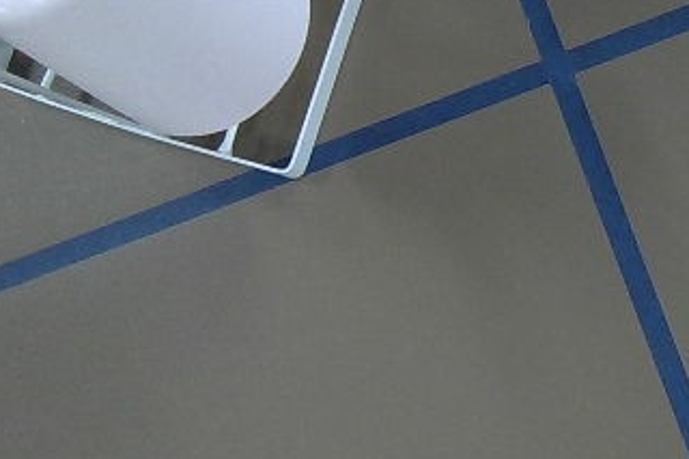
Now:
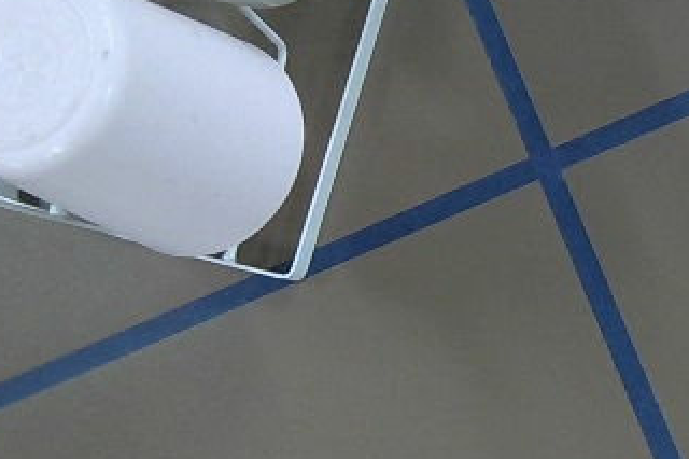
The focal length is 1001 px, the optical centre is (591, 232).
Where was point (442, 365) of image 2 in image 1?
[443, 271]
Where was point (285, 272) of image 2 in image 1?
[283, 168]
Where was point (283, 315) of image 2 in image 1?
[278, 212]
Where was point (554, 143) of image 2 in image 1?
[568, 46]
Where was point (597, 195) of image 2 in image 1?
[610, 101]
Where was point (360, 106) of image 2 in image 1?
[365, 3]
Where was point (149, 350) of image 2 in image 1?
[139, 244]
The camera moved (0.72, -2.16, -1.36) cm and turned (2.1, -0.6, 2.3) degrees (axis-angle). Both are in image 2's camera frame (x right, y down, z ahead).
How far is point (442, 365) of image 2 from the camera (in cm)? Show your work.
Same point in image 1: (443, 271)
Lens distortion: small
With the camera's turn undone = (443, 271) rotated by (-2.1, 0.6, -2.3) degrees = (456, 313)
Parallax in y = 313 - 365 = -52 px
Pixels from centre = 313 - 232 = 81 px
Depth = (focal length * move down - pixels from centre * move ahead) / parallax = (1001 * (-2.16) - 81 * (-1.36)) / (-52) = (-2162.16 - (-110.16)) / (-52) = -2052 / (-52) = 39.5 cm
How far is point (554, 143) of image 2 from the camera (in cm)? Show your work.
Same point in image 1: (568, 46)
Lens distortion: small
With the camera's turn undone = (568, 46) rotated by (-2.1, 0.6, -2.3) degrees = (572, 85)
Parallax in y = 85 - 143 = -58 px
Pixels from centre = 85 - 232 = -147 px
Depth = (focal length * move down - pixels from centre * move ahead) / parallax = (1001 * (-2.16) - (-147) * (-1.36)) / (-58) = (-2162.16 - 199.92) / (-58) = -2362.08 / (-58) = 40.7 cm
